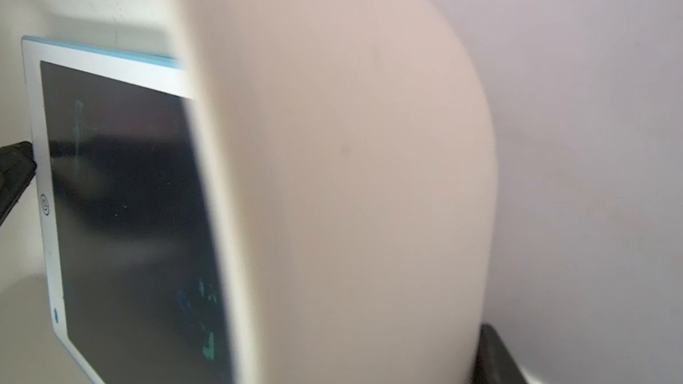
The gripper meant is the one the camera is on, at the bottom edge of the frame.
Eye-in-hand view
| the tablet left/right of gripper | left |
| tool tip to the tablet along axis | 2.8 inches |
